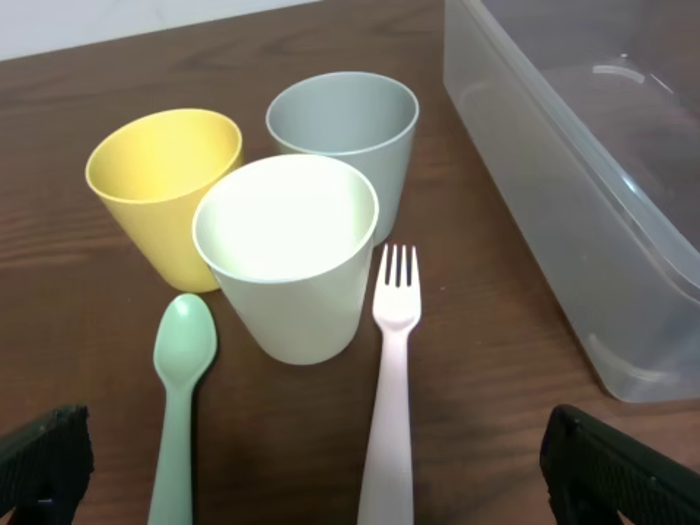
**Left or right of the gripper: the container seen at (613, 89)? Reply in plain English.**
That's right.

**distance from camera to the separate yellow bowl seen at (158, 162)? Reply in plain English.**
0.269 meters.

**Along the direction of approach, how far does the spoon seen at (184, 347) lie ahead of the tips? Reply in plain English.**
Estimated 0.133 meters.

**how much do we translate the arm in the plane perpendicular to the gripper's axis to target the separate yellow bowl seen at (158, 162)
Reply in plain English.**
About 0.086 meters to the left and 0.005 meters up.

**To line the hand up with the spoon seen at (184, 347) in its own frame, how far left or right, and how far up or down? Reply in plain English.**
The in-plane displacement from the gripper axis to the spoon seen at (184, 347) amounts to 0.065 meters to the left and 0.077 meters down.

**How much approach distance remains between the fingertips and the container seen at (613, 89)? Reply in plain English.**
Close to 0.324 meters.

